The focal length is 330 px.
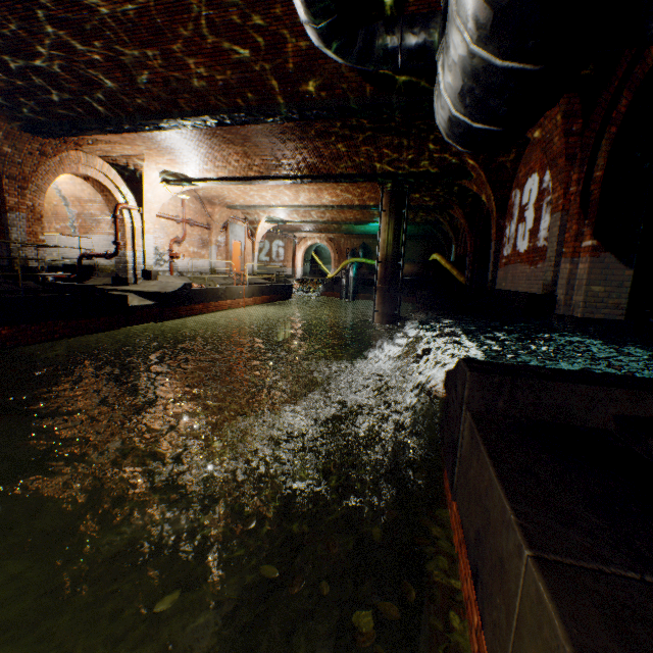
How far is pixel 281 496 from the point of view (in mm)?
8984

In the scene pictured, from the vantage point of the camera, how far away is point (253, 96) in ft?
22.4

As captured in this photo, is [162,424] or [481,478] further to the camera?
[162,424]

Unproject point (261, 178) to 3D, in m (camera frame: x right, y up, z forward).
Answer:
(-2.46, 5.64, 12.41)

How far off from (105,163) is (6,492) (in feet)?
35.9

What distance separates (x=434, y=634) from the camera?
10.7 ft

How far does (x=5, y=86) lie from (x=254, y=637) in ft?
40.2

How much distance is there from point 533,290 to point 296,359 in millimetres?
16945

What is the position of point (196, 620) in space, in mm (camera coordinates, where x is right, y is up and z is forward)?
(-2341, -5297, 5875)

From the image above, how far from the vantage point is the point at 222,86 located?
663 centimetres

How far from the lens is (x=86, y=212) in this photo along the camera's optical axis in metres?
14.5

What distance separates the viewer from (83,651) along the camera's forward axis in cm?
530

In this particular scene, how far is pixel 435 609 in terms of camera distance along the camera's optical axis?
10.9 feet

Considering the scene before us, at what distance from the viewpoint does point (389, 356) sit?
48.5ft

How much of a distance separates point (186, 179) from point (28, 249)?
19.5 feet

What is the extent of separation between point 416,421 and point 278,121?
8.69 meters

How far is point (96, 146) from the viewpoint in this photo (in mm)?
10812

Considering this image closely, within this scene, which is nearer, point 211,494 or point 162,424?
point 211,494

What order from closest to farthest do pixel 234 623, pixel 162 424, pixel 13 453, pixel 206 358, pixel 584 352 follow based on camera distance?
pixel 584 352 → pixel 234 623 → pixel 13 453 → pixel 162 424 → pixel 206 358

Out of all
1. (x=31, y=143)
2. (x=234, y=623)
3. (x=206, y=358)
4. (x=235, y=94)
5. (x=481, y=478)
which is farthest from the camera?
(x=206, y=358)

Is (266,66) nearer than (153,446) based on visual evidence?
Yes

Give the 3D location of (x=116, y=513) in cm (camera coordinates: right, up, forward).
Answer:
(-519, -463, 808)

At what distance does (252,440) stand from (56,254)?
1304 cm
